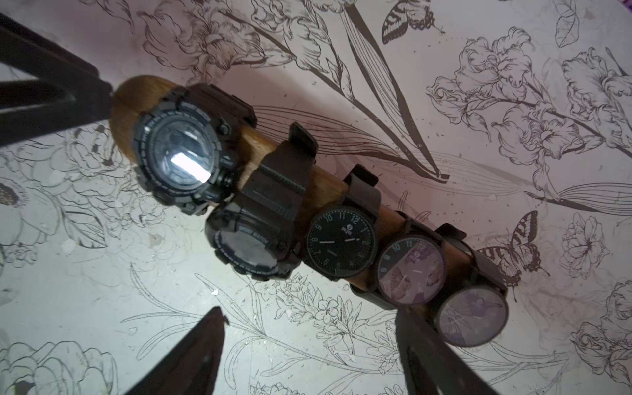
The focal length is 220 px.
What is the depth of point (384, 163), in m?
0.220
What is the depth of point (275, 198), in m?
0.108
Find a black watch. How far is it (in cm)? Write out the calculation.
Location: (187, 132)
Opposite edges: (168, 205), (210, 85)
Apparent size = sqrt((210 - 168)^2 + (205 - 85)^2) = 127 px
True size: about 6.4 cm
Distance = focal length * true size / apparent size = 220 * 6.4 / 127 = 11.1 cm
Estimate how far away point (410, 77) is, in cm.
22.5
